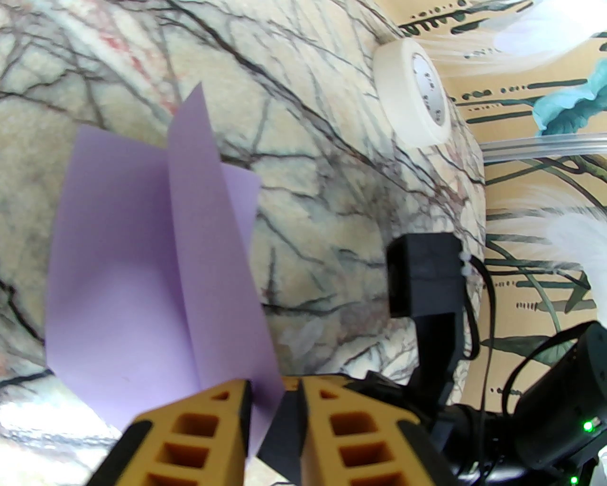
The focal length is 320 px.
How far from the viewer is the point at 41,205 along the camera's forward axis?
10.0 centimetres

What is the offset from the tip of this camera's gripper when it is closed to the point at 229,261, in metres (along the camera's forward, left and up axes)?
(-0.002, 0.008, 0.038)

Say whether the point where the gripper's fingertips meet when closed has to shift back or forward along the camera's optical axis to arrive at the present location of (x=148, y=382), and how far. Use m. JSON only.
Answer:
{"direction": "forward", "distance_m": 0.035}

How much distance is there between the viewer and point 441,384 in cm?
11.8

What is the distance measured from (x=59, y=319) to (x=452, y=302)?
17.6cm

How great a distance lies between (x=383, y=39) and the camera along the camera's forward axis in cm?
28.7

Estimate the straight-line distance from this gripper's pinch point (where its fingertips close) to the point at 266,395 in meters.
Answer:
0.007

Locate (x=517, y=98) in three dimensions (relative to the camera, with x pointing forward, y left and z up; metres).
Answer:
(0.407, -0.455, 0.252)

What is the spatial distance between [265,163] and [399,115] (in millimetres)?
164

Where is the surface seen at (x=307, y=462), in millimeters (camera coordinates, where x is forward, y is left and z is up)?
(66, -9, -60)

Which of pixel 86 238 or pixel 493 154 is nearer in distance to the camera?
pixel 86 238

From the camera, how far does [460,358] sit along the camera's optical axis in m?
0.123

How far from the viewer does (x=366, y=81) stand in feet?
0.821

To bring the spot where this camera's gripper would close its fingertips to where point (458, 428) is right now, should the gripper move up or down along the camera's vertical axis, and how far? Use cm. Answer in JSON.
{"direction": "down", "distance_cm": 5.1}

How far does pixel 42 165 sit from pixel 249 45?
13.7 centimetres

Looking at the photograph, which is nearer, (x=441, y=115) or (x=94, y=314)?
(x=94, y=314)

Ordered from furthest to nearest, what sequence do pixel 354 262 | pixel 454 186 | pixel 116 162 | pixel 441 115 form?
pixel 454 186 > pixel 441 115 > pixel 354 262 > pixel 116 162

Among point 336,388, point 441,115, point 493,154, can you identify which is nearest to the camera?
point 336,388

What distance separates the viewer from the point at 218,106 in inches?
6.11

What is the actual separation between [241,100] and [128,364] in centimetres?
14.7

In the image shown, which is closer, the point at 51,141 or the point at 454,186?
the point at 51,141

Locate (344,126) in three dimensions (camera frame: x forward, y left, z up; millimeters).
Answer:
(225, -53, 81)

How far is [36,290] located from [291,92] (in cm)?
18.1

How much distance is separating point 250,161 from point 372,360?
0.193 metres

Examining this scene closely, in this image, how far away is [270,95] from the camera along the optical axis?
0.584 feet

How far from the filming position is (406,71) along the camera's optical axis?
0.775ft

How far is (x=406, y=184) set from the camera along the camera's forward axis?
0.939ft
